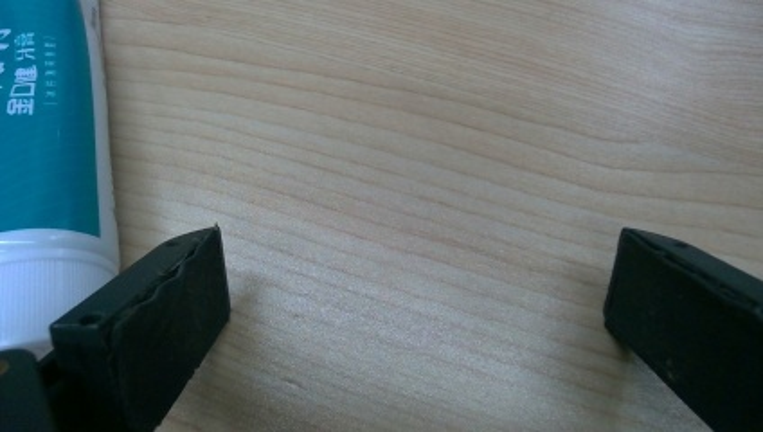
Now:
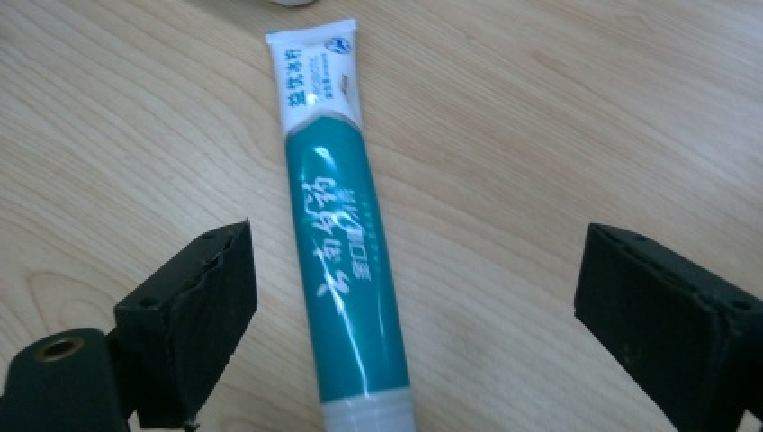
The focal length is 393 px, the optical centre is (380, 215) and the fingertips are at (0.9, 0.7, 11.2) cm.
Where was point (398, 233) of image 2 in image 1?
[142, 98]
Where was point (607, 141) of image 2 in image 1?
out of view
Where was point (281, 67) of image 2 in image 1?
out of view
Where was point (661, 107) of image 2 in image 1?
out of view
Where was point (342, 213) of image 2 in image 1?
[14, 58]
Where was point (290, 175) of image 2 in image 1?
out of view
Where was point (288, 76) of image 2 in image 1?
out of view
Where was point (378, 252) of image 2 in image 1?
[62, 90]
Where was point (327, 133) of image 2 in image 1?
out of view
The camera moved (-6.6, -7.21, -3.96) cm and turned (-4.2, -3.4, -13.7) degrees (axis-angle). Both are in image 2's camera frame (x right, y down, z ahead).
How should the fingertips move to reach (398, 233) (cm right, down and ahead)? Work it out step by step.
Match in image 1: (142, 98)
Lens distortion: small
Corrected for the turn = (142, 98) rotated by (4.2, 3.4, 13.7) degrees = (203, 20)
Parallax in y = 20 - 233 = -213 px
Pixels from centre = 20 - 215 = -195 px
Depth = (focal length * move down - pixels from centre * move ahead) / parallax = (393 * (-7.21) - (-195) * (-3.96)) / (-213) = (-2833.53 - 772.2) / (-213) = -3605.73 / (-213) = 16.9 cm
Right of the camera = (x - centre x) * depth / focal length = (398 - 380) * 16.9 / 393 = 0.8 cm
Down from the camera = (y - centre y) * depth / focal length = (233 - 215) * 16.9 / 393 = 0.8 cm
From the fingertips = (right, down, depth) - fingertips = (0.8, 0.8, 16.9) - (0.9, 0.7, 11.2) = (-0.1, 0.1, 5.7) cm
If I closed now, would that point be between the fingertips? no
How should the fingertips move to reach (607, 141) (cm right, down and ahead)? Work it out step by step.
Match in image 1: out of view, so can't triangulate
Depth ~ 19.1 cm
Right of the camera = (x - centre x) * depth / focal length = (607 - 380) * 19.1 / 393 = 11.0 cm
Down from the camera = (y - centre y) * depth / focal length = (141 - 215) * 19.1 / 393 = -3.6 cm
From the fingertips = (right, down, depth) - fingertips = (11.0, -3.6, 19.1) - (0.9, 0.7, 11.2) = (10.1, -4.3, 7.9) cm
If I closed now, would that point be between the fingertips? no
